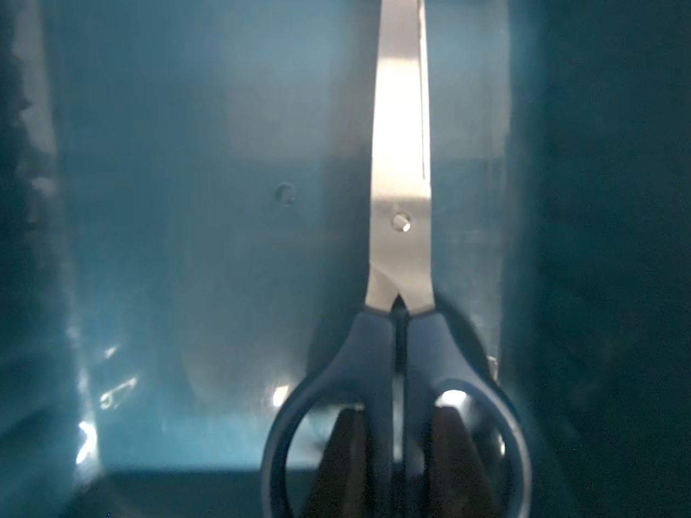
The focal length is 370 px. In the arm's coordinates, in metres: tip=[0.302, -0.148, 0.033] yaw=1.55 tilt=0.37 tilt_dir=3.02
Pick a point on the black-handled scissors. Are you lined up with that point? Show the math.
Black-handled scissors: pixel (359, 373)
Going straight down, the gripper lands at: (393, 425)
Offset right in the picture ≈ -0.008 m
Offset up in the picture ≈ 0.018 m
Picture right, in the arm's axes = (cos(yaw), sin(yaw)) = (cos(1.55), sin(1.55)) = (0.021, 1.000)
Picture up, in the arm's axes = (-sin(yaw), cos(yaw)) = (-1.000, 0.021)
Move = offset right × picture right + offset up × picture up = -0.008 × (0.021, 1.000) + 0.018 × (-1.000, 0.021) = (-0.018, -0.008) m
Goal = tip + move = (0.302, -0.148) + (-0.018, -0.008) = (0.284, -0.156) m
Distance to move = √((-0.018)² + (-0.008)²) = 0.01970 m
Lined up (within 0.02 m)? 0.01970 < 0.02, so yes
